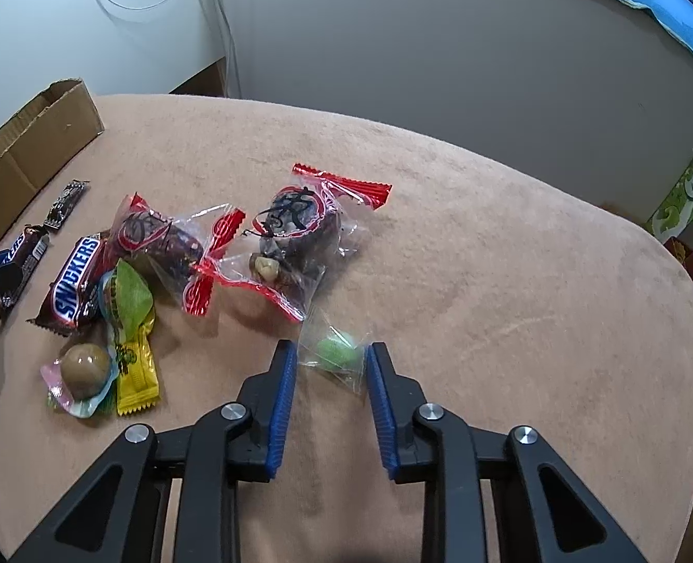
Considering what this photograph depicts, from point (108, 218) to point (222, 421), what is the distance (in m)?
0.183

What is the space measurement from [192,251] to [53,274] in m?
0.131

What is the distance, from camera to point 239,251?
13.2 cm

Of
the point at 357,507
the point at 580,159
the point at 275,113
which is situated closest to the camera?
the point at 357,507

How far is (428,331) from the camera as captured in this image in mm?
137

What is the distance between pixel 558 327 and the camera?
0.447 ft

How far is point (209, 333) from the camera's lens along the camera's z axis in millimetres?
135

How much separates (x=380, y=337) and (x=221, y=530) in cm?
10.3

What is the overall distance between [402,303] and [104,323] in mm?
154

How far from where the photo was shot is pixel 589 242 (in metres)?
0.163

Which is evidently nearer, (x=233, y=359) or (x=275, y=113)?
(x=233, y=359)

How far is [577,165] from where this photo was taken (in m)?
0.506

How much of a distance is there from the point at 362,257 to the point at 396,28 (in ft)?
1.791

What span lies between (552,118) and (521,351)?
57.0 centimetres

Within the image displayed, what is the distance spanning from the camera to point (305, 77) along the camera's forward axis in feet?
2.012

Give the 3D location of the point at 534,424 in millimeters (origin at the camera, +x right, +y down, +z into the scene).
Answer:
(84, 64, 113)

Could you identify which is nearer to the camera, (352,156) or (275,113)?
(352,156)

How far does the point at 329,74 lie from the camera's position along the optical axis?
587 mm

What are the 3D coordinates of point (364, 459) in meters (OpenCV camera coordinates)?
(0.008, 0.069, 0.110)

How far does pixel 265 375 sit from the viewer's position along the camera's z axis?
0.097m

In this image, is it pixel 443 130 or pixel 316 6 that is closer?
pixel 316 6

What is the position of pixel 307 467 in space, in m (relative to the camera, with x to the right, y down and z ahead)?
(-0.014, 0.072, 0.108)

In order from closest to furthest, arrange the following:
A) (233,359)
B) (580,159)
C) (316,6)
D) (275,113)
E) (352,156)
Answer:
1. (233,359)
2. (352,156)
3. (275,113)
4. (316,6)
5. (580,159)
